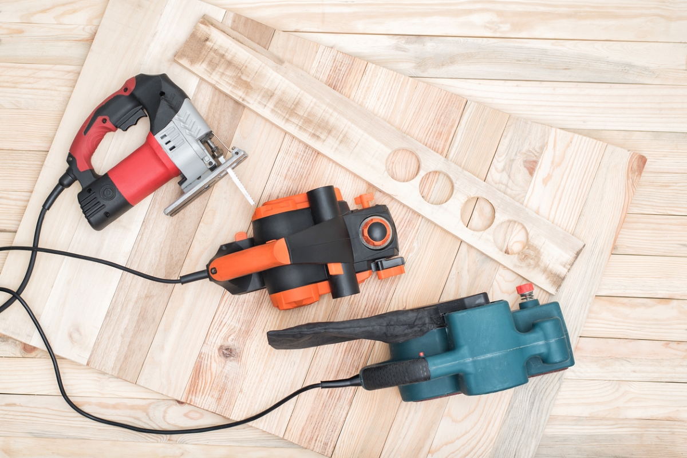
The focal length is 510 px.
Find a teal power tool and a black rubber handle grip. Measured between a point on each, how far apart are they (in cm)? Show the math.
Teal power tool: pixel (450, 345), depth: about 73.9 cm
Black rubber handle grip: pixel (395, 374), depth: about 70.6 cm
Difference across the image: about 9.1 cm
Depth difference = 73.9 - 70.6 = 3.3 cm
Straight-line distance = sqrt(difference across the image^2 + depth difference^2) = sqrt(9.1^2 + 3.3^2) = 9.7 cm
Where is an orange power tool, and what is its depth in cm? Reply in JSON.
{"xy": [310, 249], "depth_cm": 72.6}
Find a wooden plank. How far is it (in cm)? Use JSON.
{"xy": [368, 145], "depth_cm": 82.0}
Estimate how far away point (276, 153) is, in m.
0.829
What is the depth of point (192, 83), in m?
0.828
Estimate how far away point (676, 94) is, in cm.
89.6
